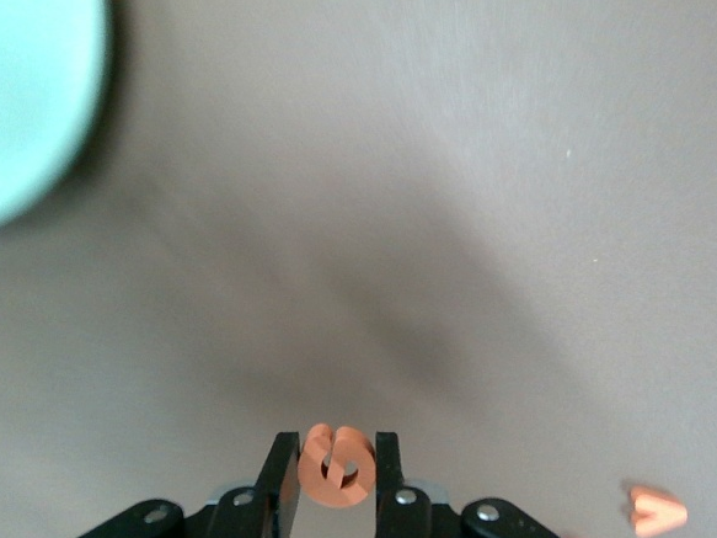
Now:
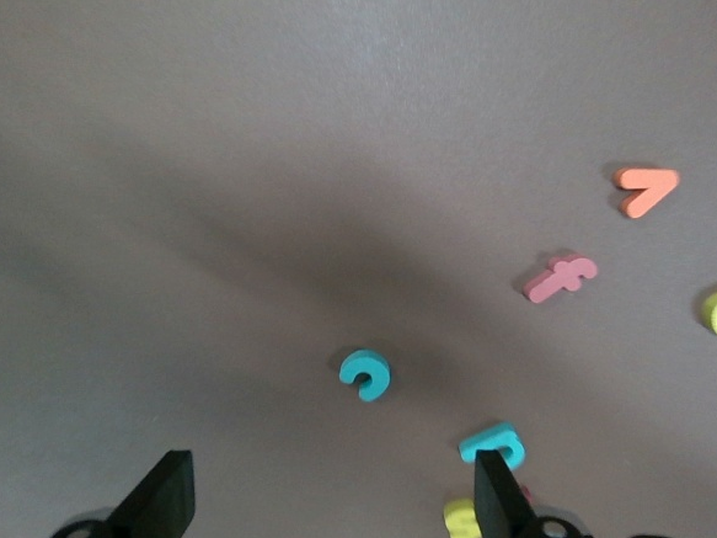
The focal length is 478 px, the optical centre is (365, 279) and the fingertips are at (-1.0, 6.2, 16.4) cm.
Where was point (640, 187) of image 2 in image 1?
[650, 511]
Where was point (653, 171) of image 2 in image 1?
[666, 503]
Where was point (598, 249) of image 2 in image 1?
out of view
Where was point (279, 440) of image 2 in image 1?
out of view
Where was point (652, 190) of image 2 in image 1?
[660, 519]
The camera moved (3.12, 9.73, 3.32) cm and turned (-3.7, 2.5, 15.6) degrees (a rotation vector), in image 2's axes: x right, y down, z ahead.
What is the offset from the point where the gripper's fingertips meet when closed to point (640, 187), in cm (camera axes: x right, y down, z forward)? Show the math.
Match in image 1: (650, 511)
Lens distortion: small
Corrected for the turn = (650, 511) rotated by (3.7, -2.5, -15.6) degrees = (661, 392)
Parallax in y = 392 - 187 = 205 px
Pixels from centre = 392 - 279 = 113 px
Depth = (focal length * move down - pixels from centre * move ahead) / parallax = (478 * 9.73 - 113 * 3.32) / 205 = (4650.94 - 375.16) / 205 = 4275.78 / 205 = 20.9 cm
Right of the camera = (x - centre x) * depth / focal length = (640 - 365) * 20.9 / 478 = 12.0 cm
Down from the camera = (y - centre y) * depth / focal length = (187 - 279) * 20.9 / 478 = -4.0 cm
From the fingertips = (right, down, depth) - fingertips = (12.0, -4.0, 20.9) - (-1.0, 6.2, 16.4) = (13.0, -10.2, 4.5) cm
Between the fingers? no
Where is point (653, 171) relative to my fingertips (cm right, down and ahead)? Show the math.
Match in image 1: (666, 503)
Lens distortion: small
Corrected for the turn = (666, 503) rotated by (3.7, -2.5, -15.6) degrees = (674, 380)
Parallax in y = 380 - 171 = 209 px
Pixels from centre = 380 - 279 = 101 px
Depth = (focal length * move down - pixels from centre * move ahead) / parallax = (478 * 9.73 - 101 * 3.32) / 209 = (4650.94 - 335.32) / 209 = 4315.62 / 209 = 20.6 cm
Right of the camera = (x - centre x) * depth / focal length = (653 - 365) * 20.6 / 478 = 12.4 cm
Down from the camera = (y - centre y) * depth / focal length = (171 - 279) * 20.6 / 478 = -4.7 cm
From the fingertips = (right, down, depth) - fingertips = (12.4, -4.7, 20.6) - (-1.0, 6.2, 16.4) = (13.4, -10.9, 4.2) cm
Between the fingers? no
